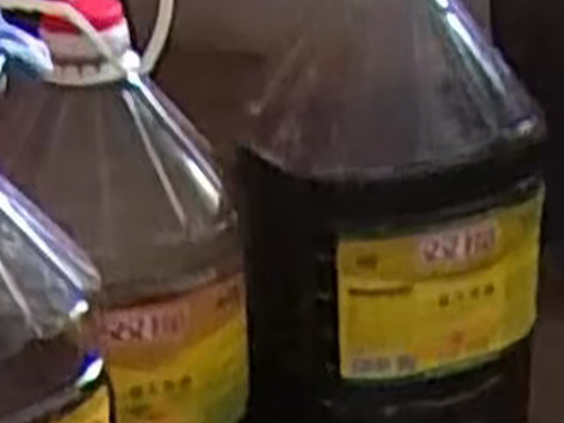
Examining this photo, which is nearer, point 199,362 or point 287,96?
point 199,362

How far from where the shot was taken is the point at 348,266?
1070mm

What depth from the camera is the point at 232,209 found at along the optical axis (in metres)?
1.058

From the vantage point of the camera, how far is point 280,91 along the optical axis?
123.5 cm

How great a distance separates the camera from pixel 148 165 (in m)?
1.057

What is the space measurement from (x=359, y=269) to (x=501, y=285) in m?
0.136

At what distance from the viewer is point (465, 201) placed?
1.085m

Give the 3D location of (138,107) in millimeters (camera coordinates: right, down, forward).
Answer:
(-113, -82, 1030)

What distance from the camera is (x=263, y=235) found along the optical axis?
42.06 inches

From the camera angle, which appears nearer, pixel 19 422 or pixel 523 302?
pixel 19 422

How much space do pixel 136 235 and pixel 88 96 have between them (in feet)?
0.526

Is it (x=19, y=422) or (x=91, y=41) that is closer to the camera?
(x=19, y=422)

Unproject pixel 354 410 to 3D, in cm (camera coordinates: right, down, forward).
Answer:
(6.3, 17.5, 116.3)

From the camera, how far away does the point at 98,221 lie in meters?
1.168

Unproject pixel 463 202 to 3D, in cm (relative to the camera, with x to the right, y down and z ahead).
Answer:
(14.6, -0.7, 108.6)

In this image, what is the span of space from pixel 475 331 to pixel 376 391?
0.099m

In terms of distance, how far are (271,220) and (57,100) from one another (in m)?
0.199

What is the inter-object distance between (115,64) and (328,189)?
7.63 inches

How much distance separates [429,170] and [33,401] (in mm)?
404

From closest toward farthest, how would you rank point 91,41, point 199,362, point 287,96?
point 91,41, point 199,362, point 287,96

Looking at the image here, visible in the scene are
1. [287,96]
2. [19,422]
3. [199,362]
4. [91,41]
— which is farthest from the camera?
[287,96]

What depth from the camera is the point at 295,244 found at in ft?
3.514

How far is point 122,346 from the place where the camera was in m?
1.055
